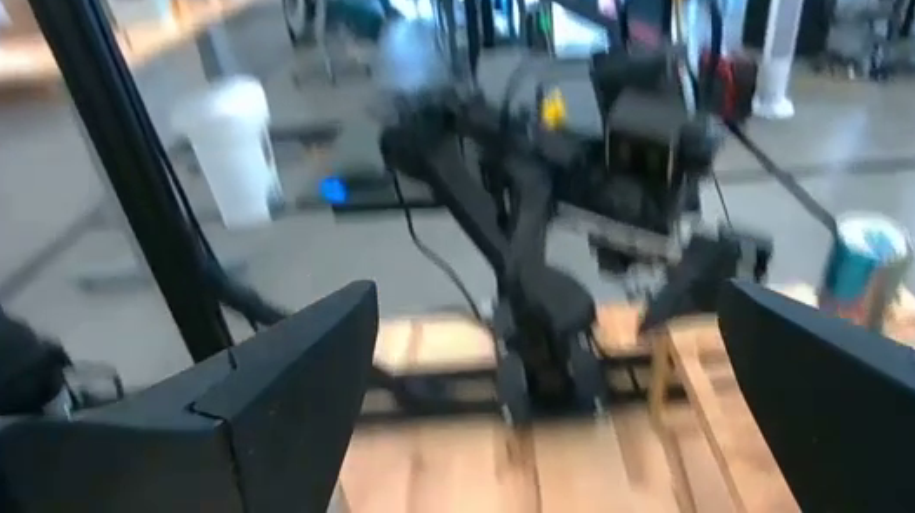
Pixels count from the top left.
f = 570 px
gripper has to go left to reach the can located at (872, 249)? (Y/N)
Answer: N
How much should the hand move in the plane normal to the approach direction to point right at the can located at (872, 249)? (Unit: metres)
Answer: right: 0.257 metres, then down: 0.117 metres
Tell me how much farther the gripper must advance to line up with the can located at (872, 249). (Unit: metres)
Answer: about 0.271 metres
